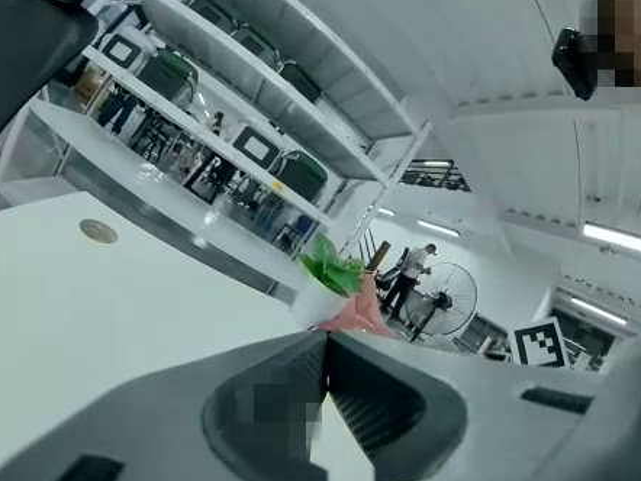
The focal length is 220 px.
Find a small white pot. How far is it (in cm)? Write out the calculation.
Location: (316, 304)
Endpoints: (298, 295), (332, 317)
Size in the image = √((332 − 298)² + (317 − 295)²) = 40 px
Physical size ≈ 7.9 cm
Distance = focal length × physical size / size in the image = 220 × 7.9 / 40 = 43.5 cm
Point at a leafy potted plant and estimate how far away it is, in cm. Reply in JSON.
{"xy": [334, 278], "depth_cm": 41.4}
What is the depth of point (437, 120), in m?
2.041
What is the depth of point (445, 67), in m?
1.640
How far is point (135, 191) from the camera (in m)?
0.786
